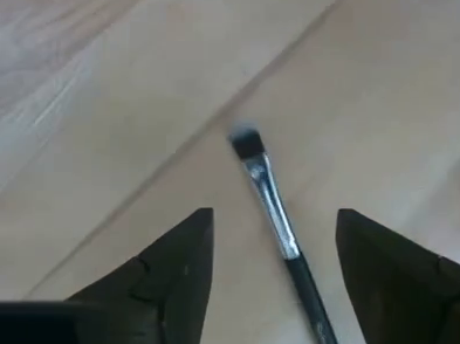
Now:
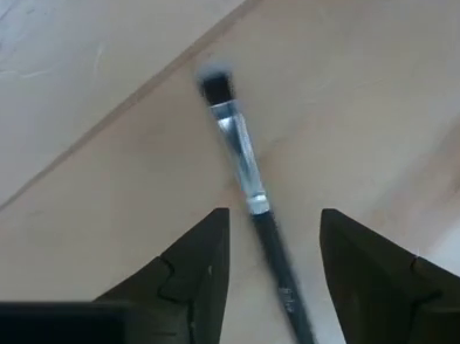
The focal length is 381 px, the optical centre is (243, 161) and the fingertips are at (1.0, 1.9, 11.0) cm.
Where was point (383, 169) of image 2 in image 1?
[400, 204]
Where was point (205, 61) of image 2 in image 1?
[236, 118]
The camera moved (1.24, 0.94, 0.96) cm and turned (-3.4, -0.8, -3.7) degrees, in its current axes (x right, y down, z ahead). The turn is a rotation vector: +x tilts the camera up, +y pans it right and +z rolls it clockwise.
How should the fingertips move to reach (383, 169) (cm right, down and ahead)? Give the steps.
Match in image 1: (400, 204)
Lens distortion: small
Corrected for the turn = (400, 204) rotated by (3.4, 0.8, 3.7) degrees = (403, 192)
Shift in y = 192 - 169 = 23 px
Pixels from centre = 192 - 161 = 31 px
Depth = (focal length * move down - pixels from centre * move ahead) / shift = (381 * 0.94 - 31 * 0.96) / 23 = (358.14 - 29.76) / 23 = 328.38 / 23 = 14.3 cm
Right of the camera = (x - centre x) * depth / focal length = (383 - 243) * 14.3 / 381 = 5.3 cm
Down from the camera = (y - centre y) * depth / focal length = (169 - 161) * 14.3 / 381 = 0.3 cm
Offset = (right, down, depth) - fingertips = (5.3, 0.3, 14.3) - (1.0, 1.9, 11.0) = (4.3, -1.6, 3.3) cm
Would closing now pinch that exact spot? no
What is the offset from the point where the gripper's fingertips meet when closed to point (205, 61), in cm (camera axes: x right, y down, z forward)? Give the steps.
Match in image 1: (236, 118)
Lens distortion: small
Corrected for the turn = (236, 118) rotated by (3.4, 0.8, 3.7) degrees = (245, 95)
Shift in x = 245 - 205 = 40 px
Pixels from centre = 245 - 243 = 2 px
Depth = (focal length * move right - pixels from centre * move ahead) / shift = (381 * 1.24 - 2 * 0.96) / 40 = (472.44 - 1.92) / 40 = 470.52 / 40 = 11.8 cm
Right of the camera = (x - centre x) * depth / focal length = (205 - 243) * 11.8 / 381 = -1.2 cm
Down from the camera = (y - centre y) * depth / focal length = (61 - 161) * 11.8 / 381 = -3.1 cm
Offset = (right, down, depth) - fingertips = (-1.2, -3.1, 11.8) - (1.0, 1.9, 11.0) = (-2.2, -5.0, 0.8) cm
Would closing now pinch that exact spot? no
